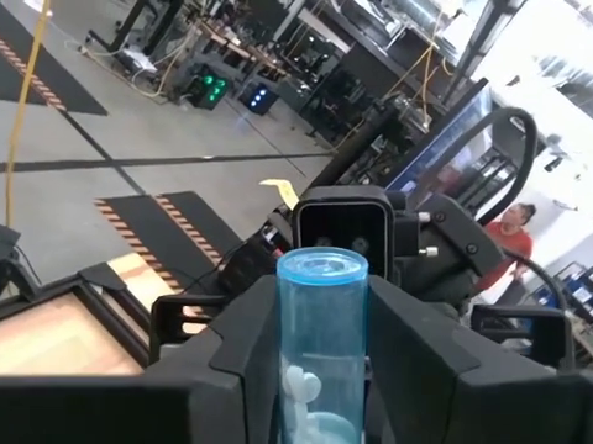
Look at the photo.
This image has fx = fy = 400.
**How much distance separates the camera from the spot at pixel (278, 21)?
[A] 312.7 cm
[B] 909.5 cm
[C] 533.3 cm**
C

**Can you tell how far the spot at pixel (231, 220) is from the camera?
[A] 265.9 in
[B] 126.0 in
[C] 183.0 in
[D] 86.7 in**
B

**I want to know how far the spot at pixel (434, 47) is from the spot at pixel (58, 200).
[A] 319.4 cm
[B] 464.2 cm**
B

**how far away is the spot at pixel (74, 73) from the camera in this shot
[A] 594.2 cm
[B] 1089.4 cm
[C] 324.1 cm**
C

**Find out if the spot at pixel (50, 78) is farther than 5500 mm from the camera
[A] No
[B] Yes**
A

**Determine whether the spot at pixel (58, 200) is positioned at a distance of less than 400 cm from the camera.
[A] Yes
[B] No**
A

